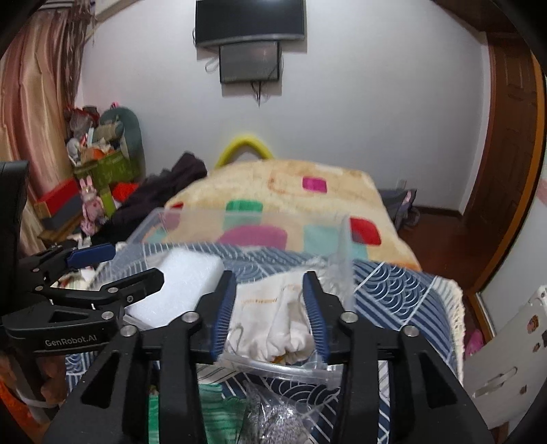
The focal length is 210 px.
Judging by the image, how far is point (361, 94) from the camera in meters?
1.137

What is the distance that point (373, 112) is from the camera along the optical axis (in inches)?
47.01

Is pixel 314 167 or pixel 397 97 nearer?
pixel 314 167

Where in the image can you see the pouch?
[274, 314]

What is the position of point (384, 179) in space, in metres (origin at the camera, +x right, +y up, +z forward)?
(0.942, 0.381, 1.487)

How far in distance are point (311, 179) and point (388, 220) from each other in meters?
0.304

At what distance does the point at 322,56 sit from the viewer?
1016mm

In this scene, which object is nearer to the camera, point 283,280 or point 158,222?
point 283,280

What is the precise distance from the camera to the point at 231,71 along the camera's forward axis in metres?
1.083

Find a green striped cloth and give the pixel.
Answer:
(218, 409)

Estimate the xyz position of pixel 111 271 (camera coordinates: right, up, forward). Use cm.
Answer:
(-17.8, -5.1, 19.1)

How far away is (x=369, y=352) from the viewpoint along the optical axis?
0.183ft

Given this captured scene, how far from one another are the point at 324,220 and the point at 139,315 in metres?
0.231

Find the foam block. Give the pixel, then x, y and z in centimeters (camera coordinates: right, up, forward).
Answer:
(185, 276), at (-9.6, -5.7, 23.0)

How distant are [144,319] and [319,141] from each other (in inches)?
58.37

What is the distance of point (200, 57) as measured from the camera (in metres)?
1.070

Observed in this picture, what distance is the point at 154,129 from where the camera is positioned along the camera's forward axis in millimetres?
1402

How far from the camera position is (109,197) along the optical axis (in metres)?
0.842

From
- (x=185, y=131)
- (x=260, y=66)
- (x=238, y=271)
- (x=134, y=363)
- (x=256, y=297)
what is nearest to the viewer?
(x=134, y=363)

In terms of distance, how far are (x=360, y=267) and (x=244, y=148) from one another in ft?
4.569
